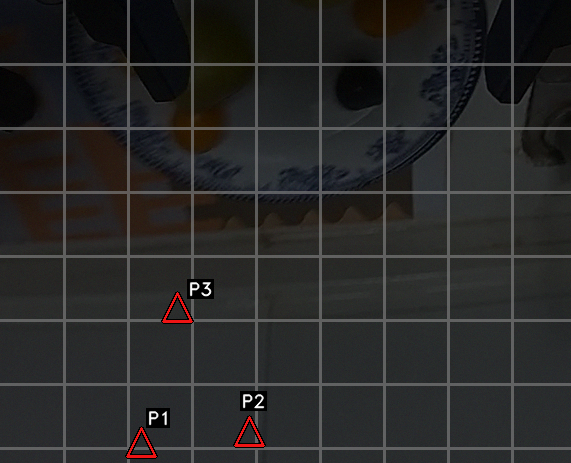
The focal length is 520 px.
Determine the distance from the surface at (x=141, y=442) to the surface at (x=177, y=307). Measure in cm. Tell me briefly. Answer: I get 10.8 cm.
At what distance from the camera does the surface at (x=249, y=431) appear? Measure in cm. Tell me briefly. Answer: Depth: 32.1 cm.
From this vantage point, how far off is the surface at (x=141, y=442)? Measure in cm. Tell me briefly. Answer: Estimated at 32.6 cm.
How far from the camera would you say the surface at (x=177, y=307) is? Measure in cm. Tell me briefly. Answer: Maybe 39.1 cm.
